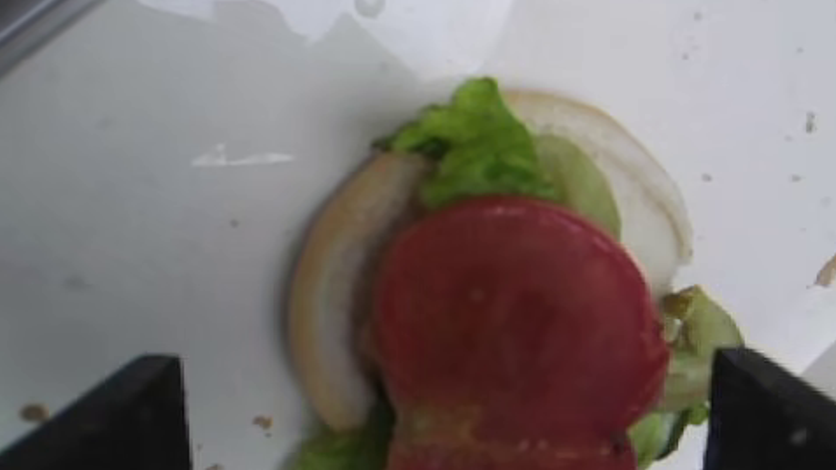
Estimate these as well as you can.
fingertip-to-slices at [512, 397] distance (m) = 0.032
